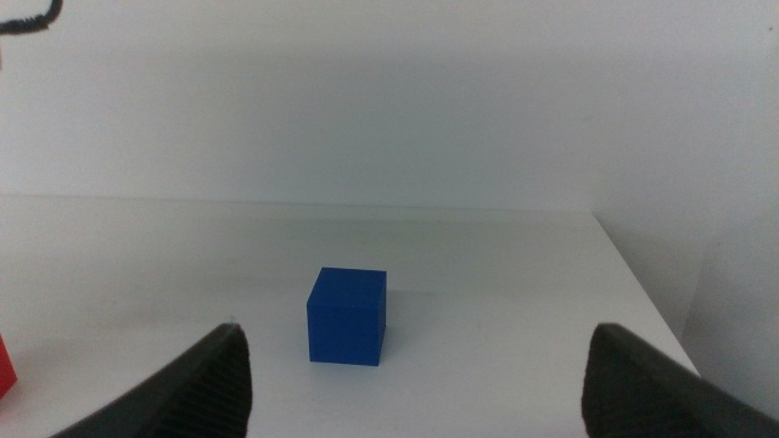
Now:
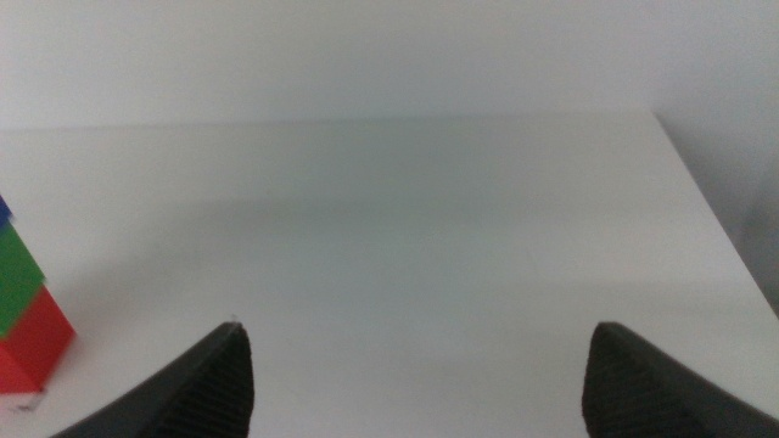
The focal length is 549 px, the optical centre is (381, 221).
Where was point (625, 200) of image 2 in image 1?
[569, 282]
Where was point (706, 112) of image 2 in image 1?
[642, 217]
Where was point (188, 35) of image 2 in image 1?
[171, 114]
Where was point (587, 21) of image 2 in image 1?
[534, 128]
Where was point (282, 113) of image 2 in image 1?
[253, 193]
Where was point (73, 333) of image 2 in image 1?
[15, 378]
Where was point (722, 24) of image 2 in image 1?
[651, 139]
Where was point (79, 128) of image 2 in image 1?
[49, 194]
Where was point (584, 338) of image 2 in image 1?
[531, 399]
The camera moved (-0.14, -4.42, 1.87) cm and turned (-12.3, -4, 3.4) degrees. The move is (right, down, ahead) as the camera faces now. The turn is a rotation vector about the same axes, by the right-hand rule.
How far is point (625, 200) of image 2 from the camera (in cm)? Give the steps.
Match in image 1: (569, 282)
Lens distortion: small
Corrected for the turn = (569, 282) rotated by (12.3, 4, -3.4) degrees = (613, 151)
Shift in y = 151 - 200 = -49 px
Pixels from centre = 151 - 221 = -70 px
Depth = (focal length × move down - pixels from centre × move ahead) / shift = (549 × (-4.42) - (-70) × 1.87) / (-49) = (-2426.58 - (-130.9)) / (-49) = -2295.68 / (-49) = 46.9 cm
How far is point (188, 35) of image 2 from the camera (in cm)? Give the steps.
Match in image 1: (171, 114)
Lens distortion: small
Corrected for the turn = (171, 114) rotated by (12.3, 4, -3.4) degrees = (192, 1)
Shift in y = 1 - 35 = -34 px
Pixels from centre = 1 - 221 = -220 px
Depth = (focal length × move down - pixels from centre × move ahead) / shift = (549 × (-4.42) - (-220) × 1.87) / (-34) = (-2426.58 - (-411.4)) / (-34) = -2015.18 / (-34) = 59.3 cm
